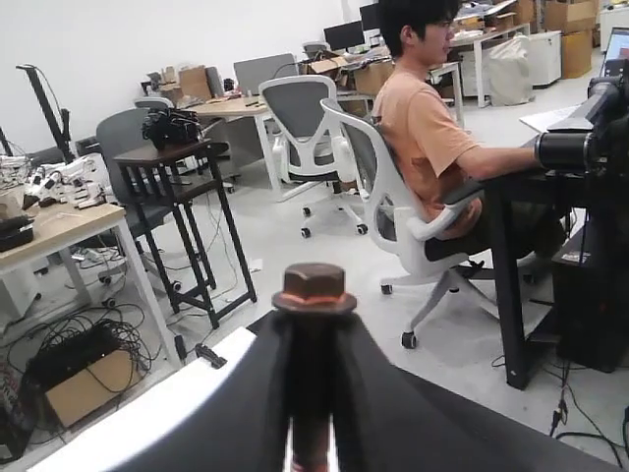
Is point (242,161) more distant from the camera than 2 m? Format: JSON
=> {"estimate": true}
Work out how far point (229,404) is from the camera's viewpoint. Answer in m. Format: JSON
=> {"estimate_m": 0.08}
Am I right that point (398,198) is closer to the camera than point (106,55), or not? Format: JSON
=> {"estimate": true}
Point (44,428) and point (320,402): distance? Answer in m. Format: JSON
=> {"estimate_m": 2.18}
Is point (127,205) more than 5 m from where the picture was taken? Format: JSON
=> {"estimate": false}
